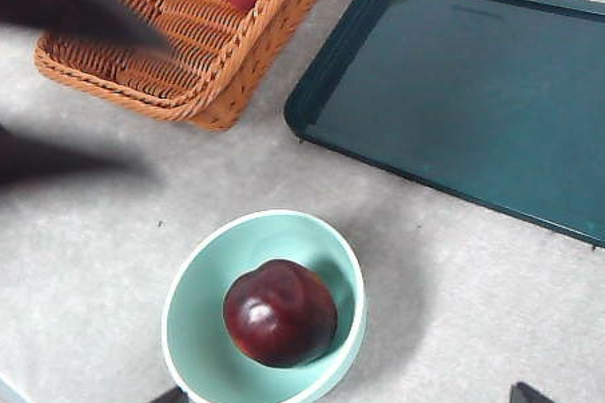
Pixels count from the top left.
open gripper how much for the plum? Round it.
About 2 inches across.
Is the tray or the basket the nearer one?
I'd say the tray.
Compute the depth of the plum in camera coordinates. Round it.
The plum sits about 12 inches away.
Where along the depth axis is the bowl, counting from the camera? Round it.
Its depth is about 13 inches.
